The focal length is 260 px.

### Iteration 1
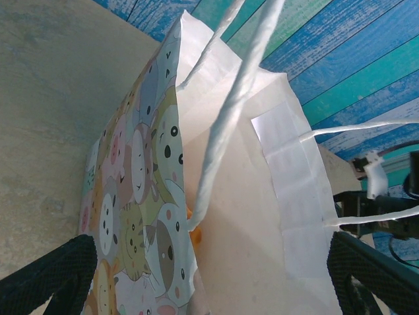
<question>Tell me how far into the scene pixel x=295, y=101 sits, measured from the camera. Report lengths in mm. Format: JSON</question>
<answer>{"answer_mm": 226}</answer>
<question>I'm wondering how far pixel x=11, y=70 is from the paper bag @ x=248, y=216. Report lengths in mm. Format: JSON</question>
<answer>{"answer_mm": 363}</answer>
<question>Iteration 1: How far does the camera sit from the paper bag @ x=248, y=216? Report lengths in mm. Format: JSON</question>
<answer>{"answer_mm": 258}</answer>
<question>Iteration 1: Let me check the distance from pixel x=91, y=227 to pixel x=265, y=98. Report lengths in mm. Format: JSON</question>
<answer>{"answer_mm": 218}</answer>

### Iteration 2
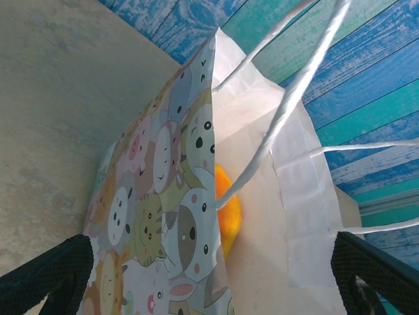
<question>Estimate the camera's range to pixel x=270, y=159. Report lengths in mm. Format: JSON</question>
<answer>{"answer_mm": 275}</answer>

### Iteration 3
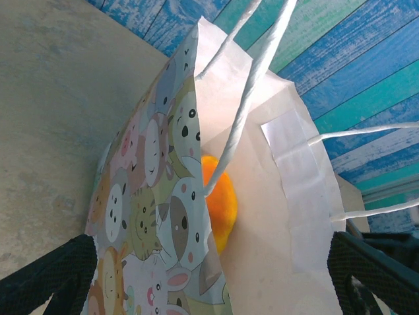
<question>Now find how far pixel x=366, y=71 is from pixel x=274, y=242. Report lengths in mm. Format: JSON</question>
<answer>{"answer_mm": 522}</answer>
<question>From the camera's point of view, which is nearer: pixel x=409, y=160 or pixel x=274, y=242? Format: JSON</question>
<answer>{"answer": "pixel x=274, y=242"}</answer>
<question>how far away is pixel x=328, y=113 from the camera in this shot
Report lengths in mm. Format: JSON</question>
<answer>{"answer_mm": 684}</answer>
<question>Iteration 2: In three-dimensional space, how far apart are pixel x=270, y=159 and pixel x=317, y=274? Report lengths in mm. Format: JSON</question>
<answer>{"answer_mm": 117}</answer>
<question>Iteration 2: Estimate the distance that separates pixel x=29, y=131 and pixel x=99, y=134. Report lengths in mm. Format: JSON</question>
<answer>{"answer_mm": 89}</answer>

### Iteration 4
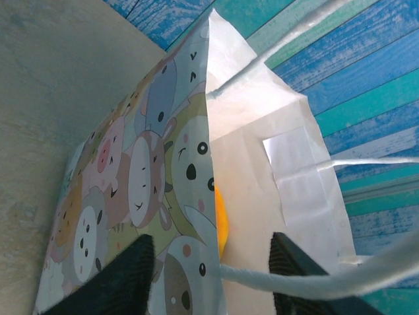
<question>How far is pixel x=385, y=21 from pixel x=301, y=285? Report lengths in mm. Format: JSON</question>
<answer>{"answer_mm": 564}</answer>

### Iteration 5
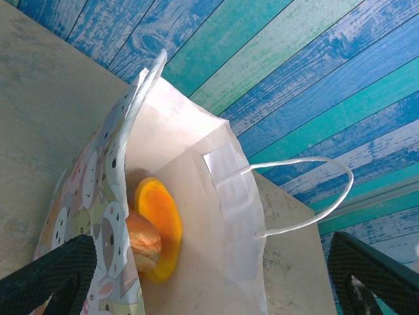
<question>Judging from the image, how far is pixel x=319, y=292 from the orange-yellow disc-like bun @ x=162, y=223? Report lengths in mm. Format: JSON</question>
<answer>{"answer_mm": 693}</answer>

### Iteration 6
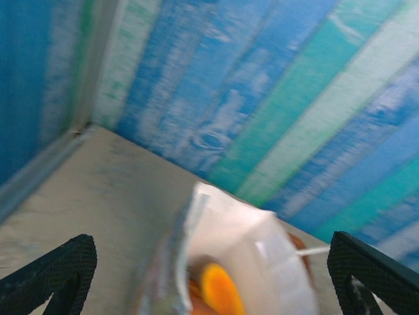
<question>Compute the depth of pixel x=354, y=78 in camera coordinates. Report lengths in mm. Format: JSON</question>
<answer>{"answer_mm": 526}</answer>
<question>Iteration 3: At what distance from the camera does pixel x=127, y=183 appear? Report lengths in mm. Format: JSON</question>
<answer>{"answer_mm": 214}</answer>
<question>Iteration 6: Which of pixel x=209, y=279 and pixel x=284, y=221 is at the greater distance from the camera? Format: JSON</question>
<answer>{"answer": "pixel x=284, y=221"}</answer>
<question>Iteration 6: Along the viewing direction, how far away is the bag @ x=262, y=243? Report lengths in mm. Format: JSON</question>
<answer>{"answer_mm": 350}</answer>
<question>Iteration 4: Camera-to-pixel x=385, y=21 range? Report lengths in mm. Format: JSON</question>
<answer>{"answer_mm": 457}</answer>
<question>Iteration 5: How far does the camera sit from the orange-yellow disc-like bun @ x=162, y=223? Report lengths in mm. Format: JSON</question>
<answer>{"answer_mm": 307}</answer>
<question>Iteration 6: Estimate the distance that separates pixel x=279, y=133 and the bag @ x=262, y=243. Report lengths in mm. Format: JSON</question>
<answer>{"answer_mm": 343}</answer>
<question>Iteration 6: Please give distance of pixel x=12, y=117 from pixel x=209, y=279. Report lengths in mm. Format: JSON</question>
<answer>{"answer_mm": 399}</answer>
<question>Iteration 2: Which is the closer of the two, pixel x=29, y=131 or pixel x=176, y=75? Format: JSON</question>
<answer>{"answer": "pixel x=176, y=75"}</answer>
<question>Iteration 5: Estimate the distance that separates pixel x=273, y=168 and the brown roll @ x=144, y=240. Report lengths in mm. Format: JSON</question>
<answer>{"answer_mm": 681}</answer>
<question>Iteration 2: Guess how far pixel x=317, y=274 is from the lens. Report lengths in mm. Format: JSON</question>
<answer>{"answer_mm": 204}</answer>
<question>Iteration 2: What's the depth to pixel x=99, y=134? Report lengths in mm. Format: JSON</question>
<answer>{"answer_mm": 391}</answer>
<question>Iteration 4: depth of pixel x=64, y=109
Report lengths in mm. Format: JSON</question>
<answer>{"answer_mm": 342}</answer>
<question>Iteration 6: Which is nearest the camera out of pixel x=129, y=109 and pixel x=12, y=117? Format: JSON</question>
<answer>{"answer": "pixel x=12, y=117"}</answer>
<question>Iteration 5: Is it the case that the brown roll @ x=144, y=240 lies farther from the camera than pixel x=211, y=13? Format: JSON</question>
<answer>{"answer": false}</answer>
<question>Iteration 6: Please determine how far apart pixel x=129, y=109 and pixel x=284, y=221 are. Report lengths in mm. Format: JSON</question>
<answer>{"answer_mm": 553}</answer>
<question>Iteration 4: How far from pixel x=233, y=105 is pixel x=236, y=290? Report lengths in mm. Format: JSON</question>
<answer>{"answer_mm": 163}</answer>
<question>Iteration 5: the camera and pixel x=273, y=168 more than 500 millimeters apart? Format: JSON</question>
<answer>{"answer": true}</answer>
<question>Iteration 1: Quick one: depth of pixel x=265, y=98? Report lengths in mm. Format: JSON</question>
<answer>{"answer_mm": 243}</answer>
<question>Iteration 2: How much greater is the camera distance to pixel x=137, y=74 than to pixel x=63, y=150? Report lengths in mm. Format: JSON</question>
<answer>{"answer_mm": 136}</answer>
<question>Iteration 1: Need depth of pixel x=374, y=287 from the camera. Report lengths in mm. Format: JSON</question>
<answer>{"answer_mm": 69}</answer>
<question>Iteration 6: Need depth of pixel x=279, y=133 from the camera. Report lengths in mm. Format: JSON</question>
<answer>{"answer_mm": 627}</answer>
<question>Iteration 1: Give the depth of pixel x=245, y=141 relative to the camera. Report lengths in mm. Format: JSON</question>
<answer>{"answer_mm": 272}</answer>
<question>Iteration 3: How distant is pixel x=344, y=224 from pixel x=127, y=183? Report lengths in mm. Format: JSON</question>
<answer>{"answer_mm": 178}</answer>
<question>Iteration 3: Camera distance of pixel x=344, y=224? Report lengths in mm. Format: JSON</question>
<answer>{"answer_mm": 202}</answer>
